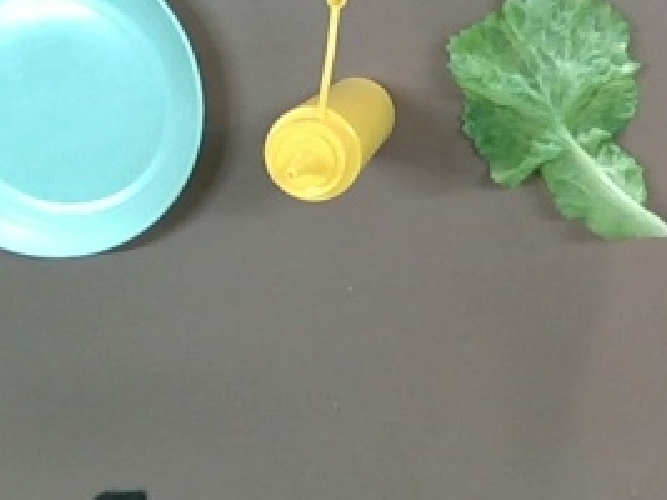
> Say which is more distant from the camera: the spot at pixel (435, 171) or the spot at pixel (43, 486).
The spot at pixel (43, 486).
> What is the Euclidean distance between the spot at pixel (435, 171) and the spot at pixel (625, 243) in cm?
13.1 cm.
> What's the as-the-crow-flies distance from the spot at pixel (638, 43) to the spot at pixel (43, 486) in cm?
50.4 cm.
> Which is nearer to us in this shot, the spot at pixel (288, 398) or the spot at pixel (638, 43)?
The spot at pixel (638, 43).
